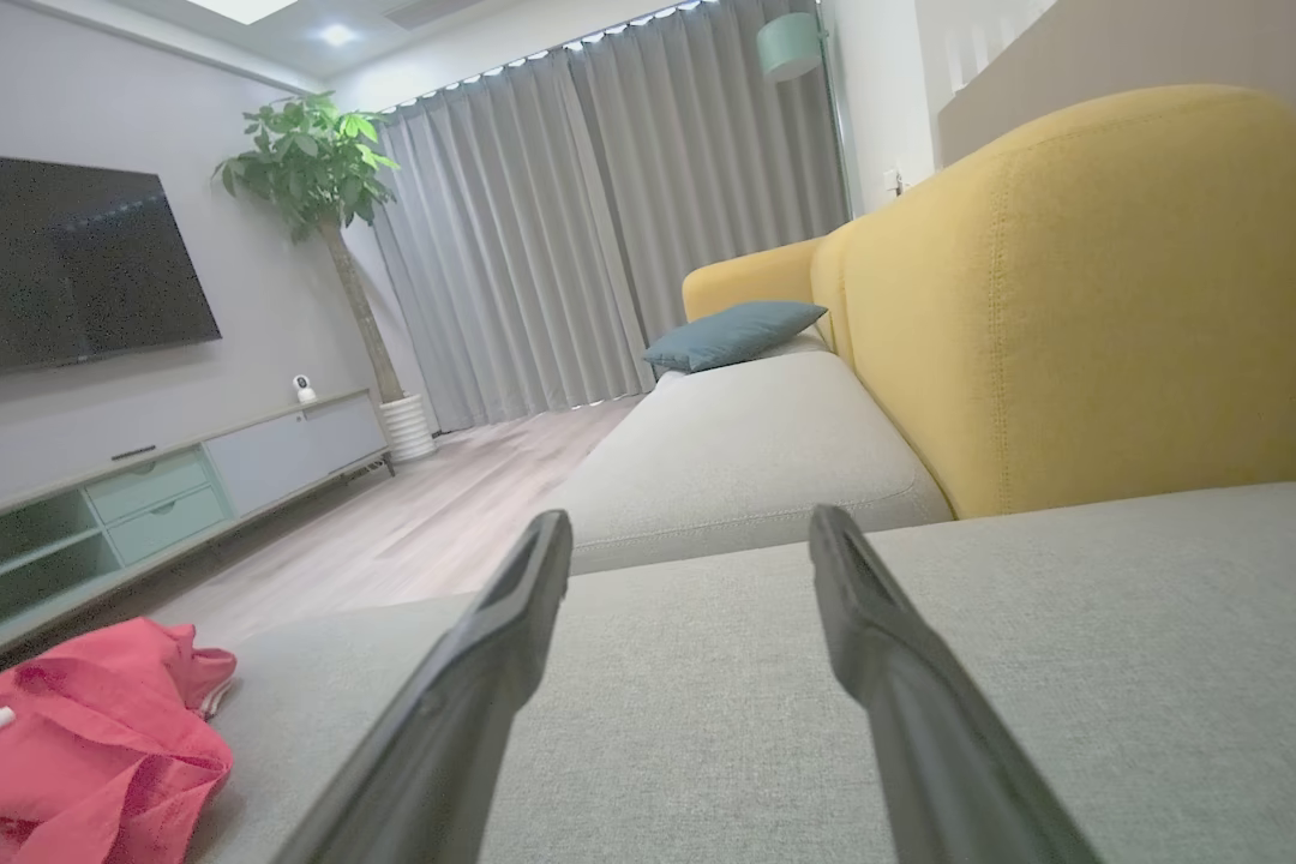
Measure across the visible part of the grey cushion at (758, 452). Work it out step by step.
True size ≈ 49.4 cm
Opposite edges: (567, 480), (896, 432)
Apparent size = √((896 − 567)² + (480 − 432)²) = 332 px
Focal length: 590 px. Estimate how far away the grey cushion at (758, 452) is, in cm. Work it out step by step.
Distance = focal length × true size ÷ apparent size = 590 × 49.4 ÷ 332 = 87.8 cm
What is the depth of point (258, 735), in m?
0.398
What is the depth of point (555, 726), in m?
0.328
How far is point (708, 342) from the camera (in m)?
1.750
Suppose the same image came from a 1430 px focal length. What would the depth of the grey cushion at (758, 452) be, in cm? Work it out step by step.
Distance = focal length × true size ÷ apparent size = 1430 × 49.4 ÷ 332 = 212.8 cm
